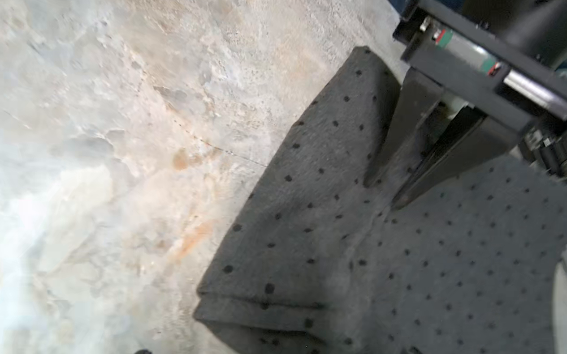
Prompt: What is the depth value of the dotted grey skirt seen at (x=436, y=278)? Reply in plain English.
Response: 21.7 cm.

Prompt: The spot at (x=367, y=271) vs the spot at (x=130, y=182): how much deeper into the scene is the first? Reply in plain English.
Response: Depth difference is 3.4 cm.

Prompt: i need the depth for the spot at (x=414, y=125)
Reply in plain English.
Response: It's about 18.4 cm away.

